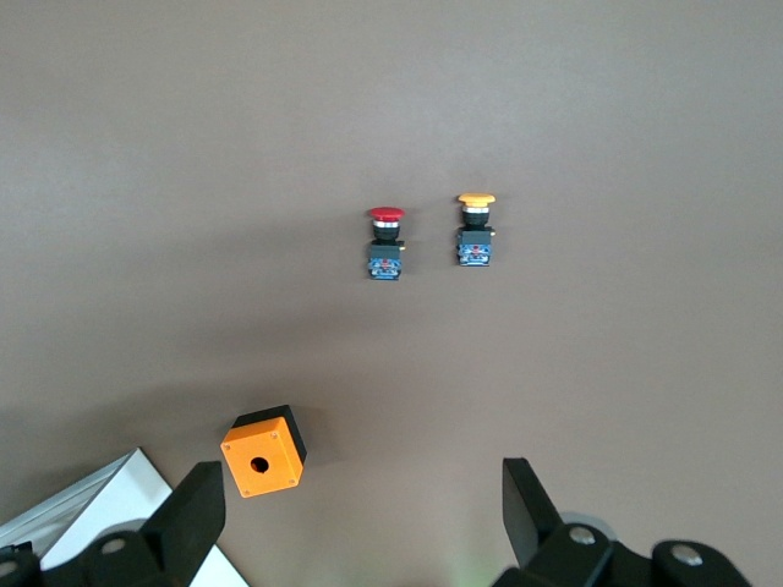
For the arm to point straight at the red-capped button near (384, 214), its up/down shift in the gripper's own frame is 4.2 inches up.
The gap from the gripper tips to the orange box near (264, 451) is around 16.9 inches.
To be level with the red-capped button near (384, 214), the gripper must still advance 14.2 inches.
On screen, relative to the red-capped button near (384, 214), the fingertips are lower.
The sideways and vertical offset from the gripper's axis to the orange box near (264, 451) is 5.4 inches left and 6.6 inches down.
